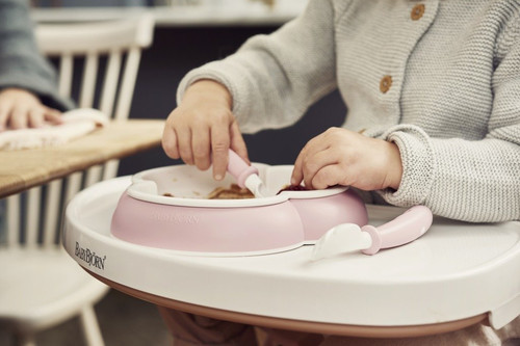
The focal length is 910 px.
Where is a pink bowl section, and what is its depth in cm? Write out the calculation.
Pixel: (228, 214)
Endpoints: (113, 214), (365, 216)
Span in pixels = sqrt((365 - 113)^2 + (216 - 214)^2) = 252 px
Real span: about 22.1 cm
Depth = focal length * real span / span in pixels = 910 * 22.1 / 252 = 79.8 cm
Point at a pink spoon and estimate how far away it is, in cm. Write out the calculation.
Pixel: (373, 235)
Endpoints: (312, 250), (432, 220)
Span in pixels = sqrt((432 - 312)^2 + (250 - 220)^2) = 124 px
Real span: about 10.7 cm
Depth = focal length * real span / span in pixels = 910 * 10.7 / 124 = 78.5 cm
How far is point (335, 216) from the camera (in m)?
0.820
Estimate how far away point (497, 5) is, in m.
0.906
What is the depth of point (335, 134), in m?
0.851
